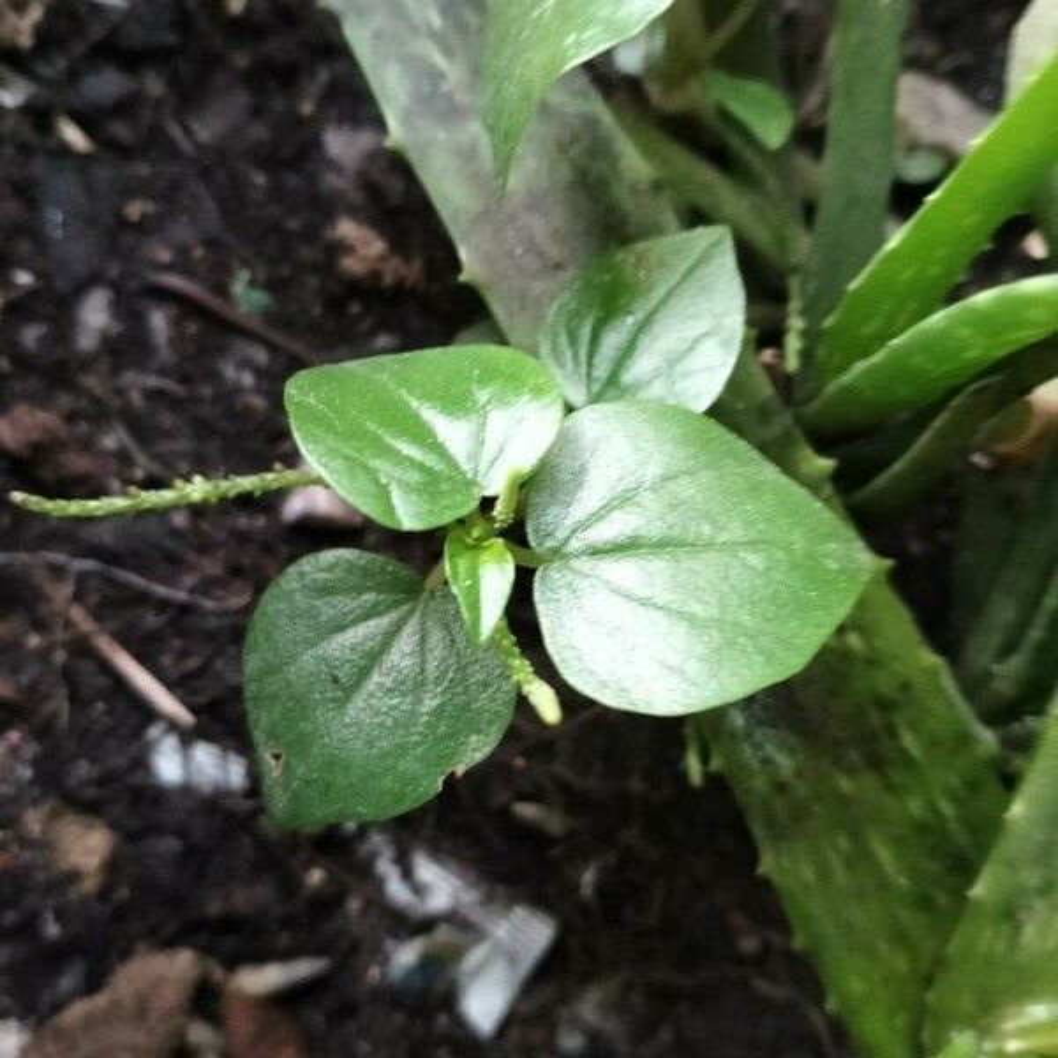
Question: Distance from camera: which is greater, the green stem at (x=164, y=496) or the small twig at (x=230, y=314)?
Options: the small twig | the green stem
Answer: the small twig

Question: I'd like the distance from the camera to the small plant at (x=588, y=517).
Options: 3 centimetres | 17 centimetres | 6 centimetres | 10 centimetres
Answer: 17 centimetres

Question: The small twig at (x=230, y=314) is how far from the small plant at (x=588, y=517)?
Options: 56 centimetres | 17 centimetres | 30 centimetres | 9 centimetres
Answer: 9 centimetres

